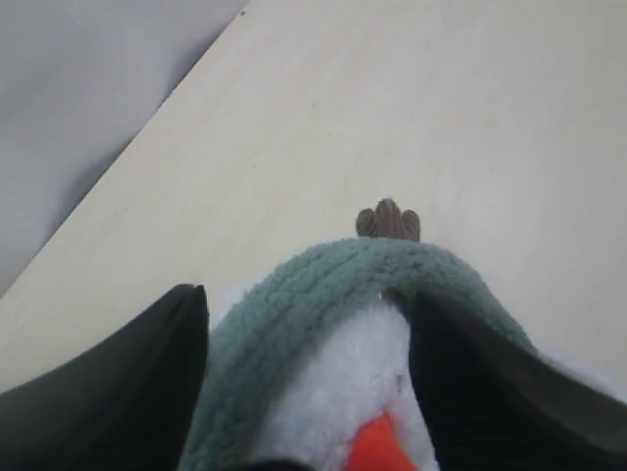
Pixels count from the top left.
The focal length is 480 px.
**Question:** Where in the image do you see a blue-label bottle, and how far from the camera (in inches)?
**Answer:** not found

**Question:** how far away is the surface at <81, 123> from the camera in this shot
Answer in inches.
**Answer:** 18.2

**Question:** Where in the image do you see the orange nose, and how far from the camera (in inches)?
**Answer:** <377, 446>, 6.2 inches

